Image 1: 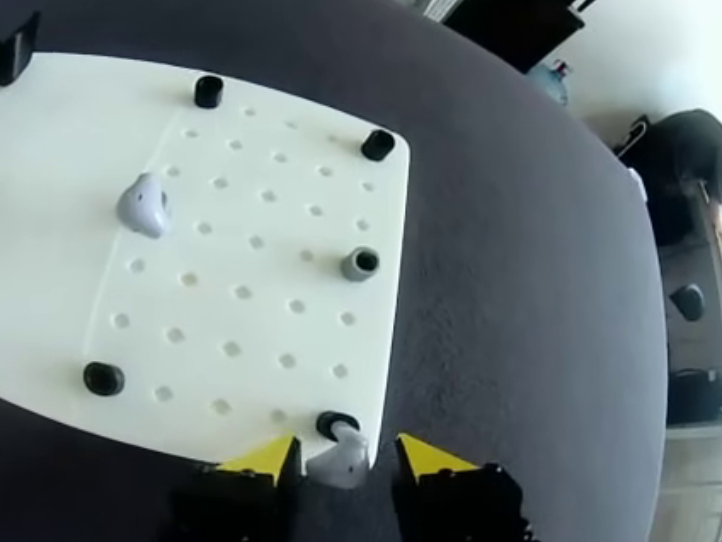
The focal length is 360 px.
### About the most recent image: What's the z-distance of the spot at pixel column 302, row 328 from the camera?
Somewhere near 12.8 cm.

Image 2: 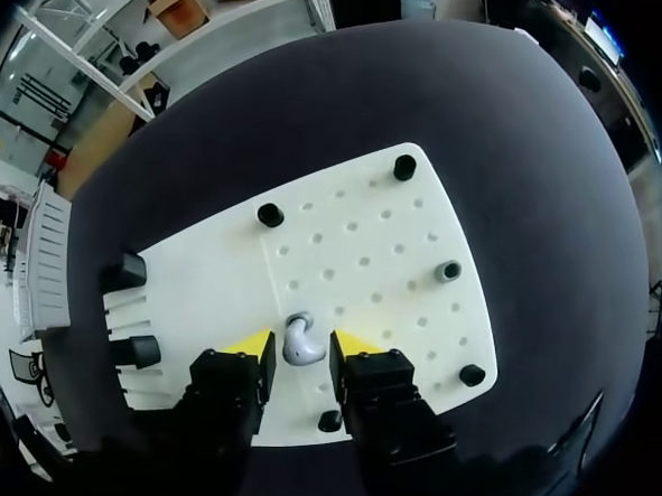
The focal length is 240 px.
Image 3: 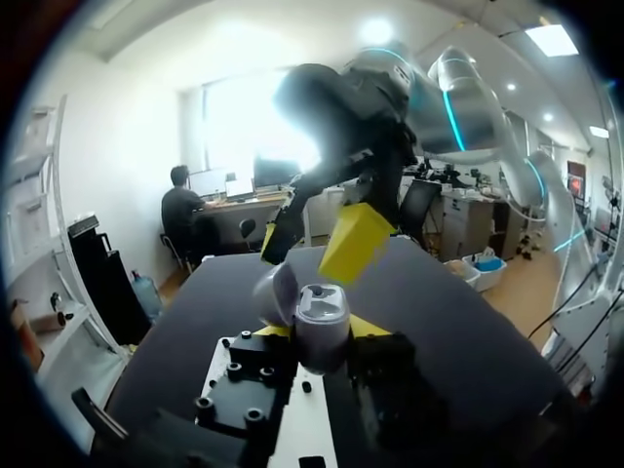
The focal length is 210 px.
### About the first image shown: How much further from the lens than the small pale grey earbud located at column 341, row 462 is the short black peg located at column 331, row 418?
Something like 2.7 cm.

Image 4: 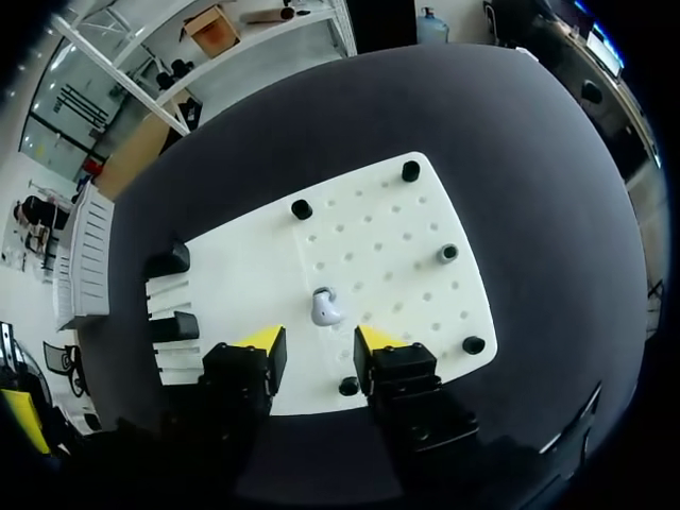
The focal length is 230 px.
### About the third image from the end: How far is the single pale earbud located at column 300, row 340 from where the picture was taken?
Close to 9.3 cm.

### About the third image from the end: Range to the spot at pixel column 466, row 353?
The spot at pixel column 466, row 353 sits about 10.8 cm away.

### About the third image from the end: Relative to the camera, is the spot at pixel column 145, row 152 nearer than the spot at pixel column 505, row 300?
No

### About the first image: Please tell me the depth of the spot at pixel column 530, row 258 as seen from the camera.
It's 20.4 cm away.

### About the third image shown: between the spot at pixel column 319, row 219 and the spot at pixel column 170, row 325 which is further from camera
I think the spot at pixel column 319, row 219.

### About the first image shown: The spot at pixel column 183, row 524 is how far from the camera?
It's roughly 5.7 cm from the lens.

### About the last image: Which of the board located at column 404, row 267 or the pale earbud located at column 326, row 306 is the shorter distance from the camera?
The pale earbud, I think.

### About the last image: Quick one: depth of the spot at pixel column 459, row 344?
11.5 cm, roughly.

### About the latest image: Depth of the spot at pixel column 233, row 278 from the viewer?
Its depth is about 16.2 cm.

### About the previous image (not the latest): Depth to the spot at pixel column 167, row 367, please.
20.5 cm.

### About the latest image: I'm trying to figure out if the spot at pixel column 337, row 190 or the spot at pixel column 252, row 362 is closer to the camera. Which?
The spot at pixel column 252, row 362 is in front.

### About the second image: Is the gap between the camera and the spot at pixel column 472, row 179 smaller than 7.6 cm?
No

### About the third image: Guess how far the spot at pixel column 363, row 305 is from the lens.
It's 35.4 cm away.

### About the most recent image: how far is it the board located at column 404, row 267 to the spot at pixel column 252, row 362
roughly 10.4 cm

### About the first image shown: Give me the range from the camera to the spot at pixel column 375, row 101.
Somewhere near 18.8 cm.

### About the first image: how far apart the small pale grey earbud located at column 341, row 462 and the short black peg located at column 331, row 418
Just about 2.7 cm.

